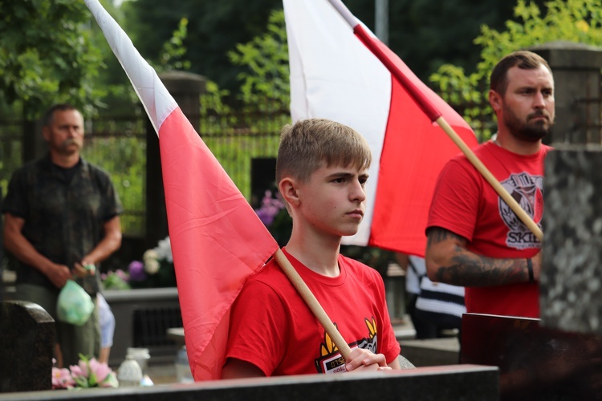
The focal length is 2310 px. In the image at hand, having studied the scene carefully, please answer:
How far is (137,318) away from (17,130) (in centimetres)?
1008

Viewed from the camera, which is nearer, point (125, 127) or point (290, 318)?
point (290, 318)

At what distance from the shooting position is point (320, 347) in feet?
19.9

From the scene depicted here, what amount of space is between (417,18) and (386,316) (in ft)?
213

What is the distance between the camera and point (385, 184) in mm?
10273

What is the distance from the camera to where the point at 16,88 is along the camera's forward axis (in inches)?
659

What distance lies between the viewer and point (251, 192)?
22.9 metres

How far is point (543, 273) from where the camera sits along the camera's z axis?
10.9ft

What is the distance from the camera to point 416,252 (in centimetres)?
1031

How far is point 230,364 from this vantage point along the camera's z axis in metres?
6.00

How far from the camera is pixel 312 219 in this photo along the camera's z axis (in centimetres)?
628

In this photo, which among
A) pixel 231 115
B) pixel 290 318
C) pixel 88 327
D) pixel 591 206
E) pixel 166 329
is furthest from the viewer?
pixel 231 115

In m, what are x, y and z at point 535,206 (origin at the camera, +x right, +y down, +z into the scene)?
(0.91, 0.02, 8.96)

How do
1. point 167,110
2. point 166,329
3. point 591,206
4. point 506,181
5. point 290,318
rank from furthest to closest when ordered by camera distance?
point 166,329, point 506,181, point 167,110, point 290,318, point 591,206

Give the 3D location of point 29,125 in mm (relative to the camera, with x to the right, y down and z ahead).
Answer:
(-3323, -918, 28297)

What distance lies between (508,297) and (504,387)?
3551mm

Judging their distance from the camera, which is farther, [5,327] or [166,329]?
[166,329]

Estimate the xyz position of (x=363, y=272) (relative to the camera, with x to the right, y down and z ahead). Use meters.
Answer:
(0.18, 0.21, 6.77)

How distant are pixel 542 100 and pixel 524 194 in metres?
0.46

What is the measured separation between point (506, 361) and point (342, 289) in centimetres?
104

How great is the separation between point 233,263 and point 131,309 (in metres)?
14.7

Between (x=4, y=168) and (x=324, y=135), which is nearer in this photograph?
(x=324, y=135)

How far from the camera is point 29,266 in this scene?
48.7 feet
